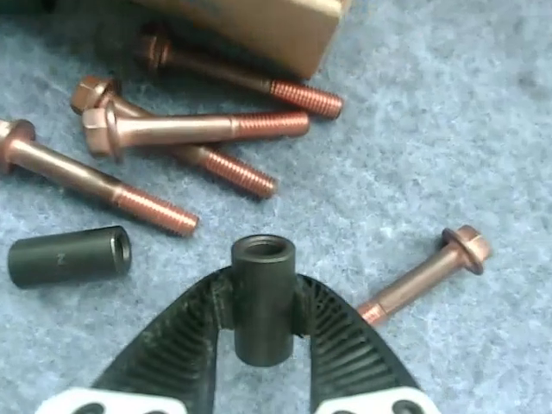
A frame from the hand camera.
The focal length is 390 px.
distance from camera to point (40, 130) in centimeters? Digits only. Answer: 14
Distance between the lone bolt near (427, 272) and point (191, 223) please
I need it in centimeters. Digits only. Answer: 9
